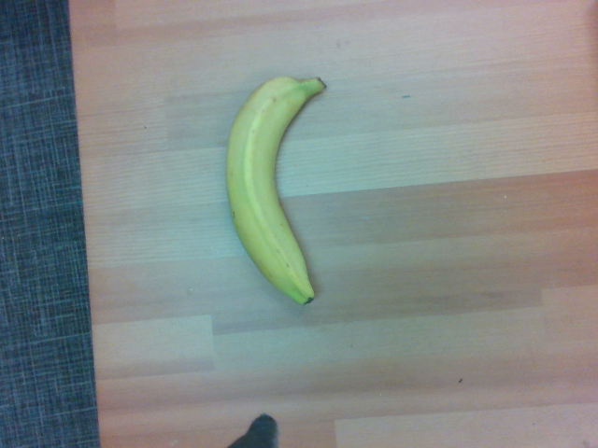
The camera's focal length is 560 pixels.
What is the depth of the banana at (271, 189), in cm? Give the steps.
Actual span ~ 14.6 cm
Edges: (267, 278), (278, 77)
Apparent span = sqrt((278 - 267)**2 + (278 - 77)**2) = 201 px
Distance from the camera = focal length * actual span / apparent span = 560 * 14.6 / 201 = 40.7 cm
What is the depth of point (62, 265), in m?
0.453
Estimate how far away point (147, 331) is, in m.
0.423
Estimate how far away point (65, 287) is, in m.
0.452
